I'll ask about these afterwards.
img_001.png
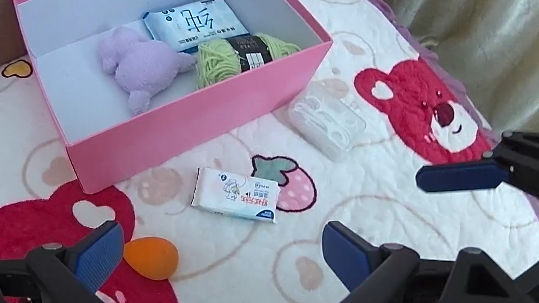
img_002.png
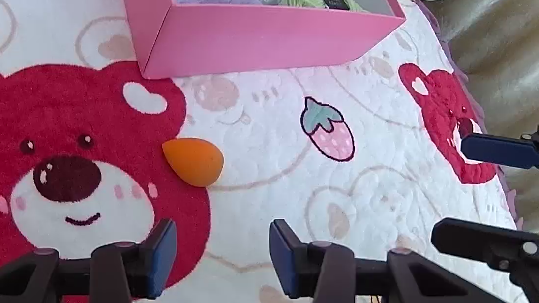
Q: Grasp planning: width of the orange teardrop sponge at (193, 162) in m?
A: 0.048m
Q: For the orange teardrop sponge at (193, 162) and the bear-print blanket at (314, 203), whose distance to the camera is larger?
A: The bear-print blanket
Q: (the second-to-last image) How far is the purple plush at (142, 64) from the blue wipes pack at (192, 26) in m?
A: 0.103m
